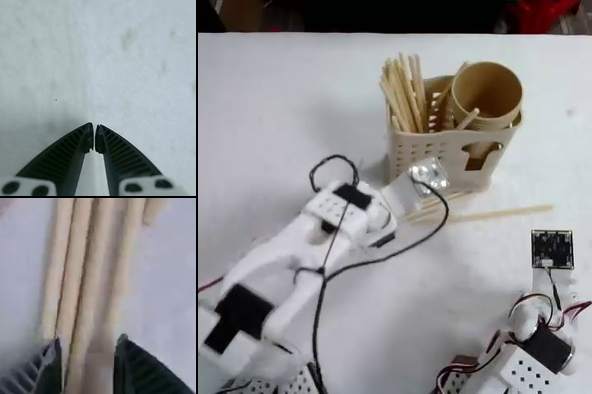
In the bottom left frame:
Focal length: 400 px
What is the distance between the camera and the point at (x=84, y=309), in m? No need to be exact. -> 0.14 metres
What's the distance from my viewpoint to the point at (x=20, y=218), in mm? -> 141 millimetres
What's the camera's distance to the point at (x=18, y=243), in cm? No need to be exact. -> 14 centimetres
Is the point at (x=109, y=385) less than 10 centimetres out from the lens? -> no
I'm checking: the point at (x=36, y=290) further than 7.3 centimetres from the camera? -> yes
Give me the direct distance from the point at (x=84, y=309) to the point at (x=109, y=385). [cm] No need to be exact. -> 3 centimetres
